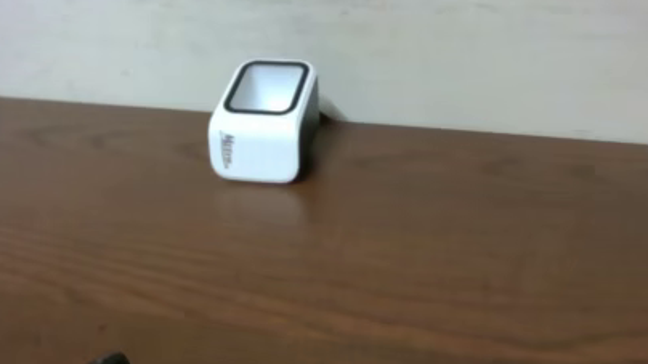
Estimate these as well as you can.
Taking depth into account, the point at <469, 125> and the point at <562, 157> are 0.113 meters apart.
Between the point at <276, 289> and the point at <486, 93>, the one lying at greater depth is the point at <486, 93>.
The distance between the lens and the point at <294, 85> is 0.515 meters.
Between the point at <486, 93> and the point at <79, 101>, the distance is 0.525 meters.
The distance from the camera to the point at <79, 101> is 0.727 meters.
As far as I can tell, the point at <562, 157> is 0.523 meters from the camera.
The camera is separated from the point at <315, 159> by 0.548 meters.
The estimated distance from the point at <276, 289> to the point at <315, 159> is 0.202 meters.
